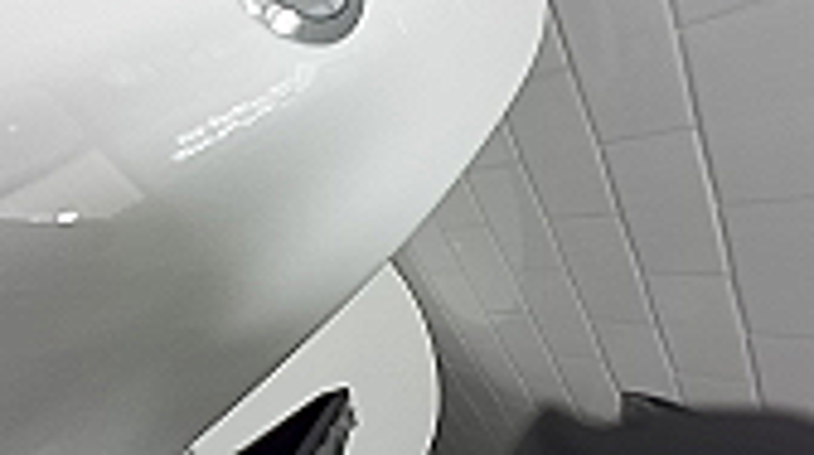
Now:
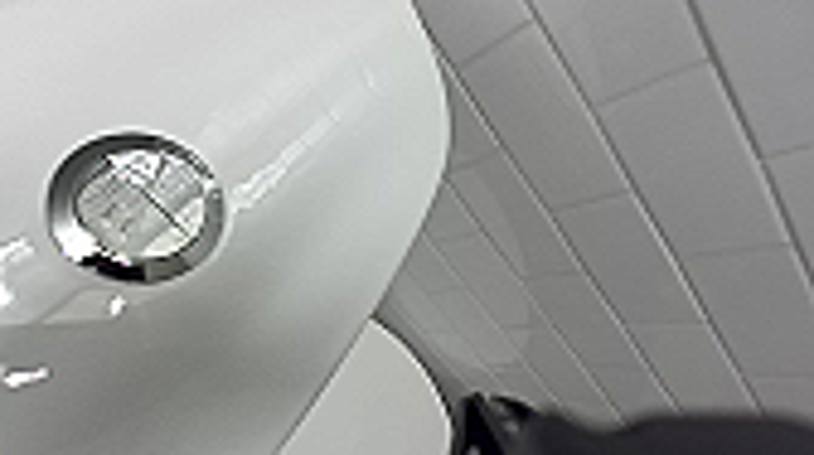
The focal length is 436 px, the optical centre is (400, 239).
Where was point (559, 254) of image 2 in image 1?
[597, 192]
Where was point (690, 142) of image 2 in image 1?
[772, 75]
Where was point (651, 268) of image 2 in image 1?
[689, 214]
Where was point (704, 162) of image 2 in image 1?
[780, 98]
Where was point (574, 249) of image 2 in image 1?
[613, 188]
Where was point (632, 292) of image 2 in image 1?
[661, 239]
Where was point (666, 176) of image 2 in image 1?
[734, 112]
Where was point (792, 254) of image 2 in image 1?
out of view
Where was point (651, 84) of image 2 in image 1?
[751, 5]
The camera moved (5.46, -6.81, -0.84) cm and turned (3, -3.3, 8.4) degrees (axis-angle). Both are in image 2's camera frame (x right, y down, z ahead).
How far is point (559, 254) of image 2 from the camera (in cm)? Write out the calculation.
Same point in image 1: (597, 192)
Lens distortion: small
Without the rotation = (597, 192) rotated by (-3, 3.3, -8.4) degrees = (619, 183)
Disparity in y = 183 - 254 = -71 px
Pixels from centre = 183 - 239 = -56 px
Depth = (focal length * move down - pixels from centre * move ahead) / disparity = (436 * (-6.81) - (-56) * (-0.84)) / (-71) = (-2969.16 - 47.04) / (-71) = -3016.2 / (-71) = 42.5 cm
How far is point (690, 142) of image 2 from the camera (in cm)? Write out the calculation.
Same point in image 1: (772, 75)
Lens distortion: small
Without the rotation = (772, 75) rotated by (-3, 3.3, -8.4) degrees = (781, 37)
Disparity in y = 37 - 142 = -105 px
Pixels from centre = 37 - 239 = -202 px
Depth = (focal length * move down - pixels from centre * move ahead) / disparity = (436 * (-6.81) - (-202) * (-0.84)) / (-105) = (-2969.16 - 169.68) / (-105) = -3138.84 / (-105) = 29.9 cm
